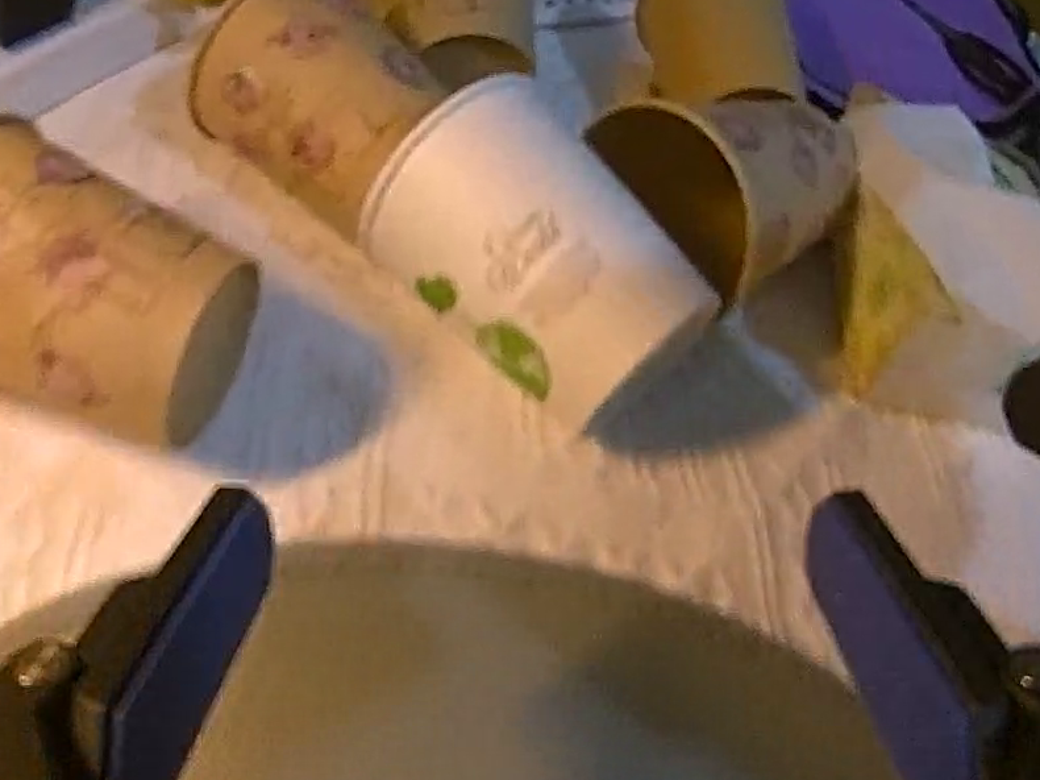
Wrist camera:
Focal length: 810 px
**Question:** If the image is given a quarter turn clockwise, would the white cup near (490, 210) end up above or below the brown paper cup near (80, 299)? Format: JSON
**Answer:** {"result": "below"}

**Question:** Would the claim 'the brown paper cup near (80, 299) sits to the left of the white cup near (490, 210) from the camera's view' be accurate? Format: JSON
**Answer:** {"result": "yes"}

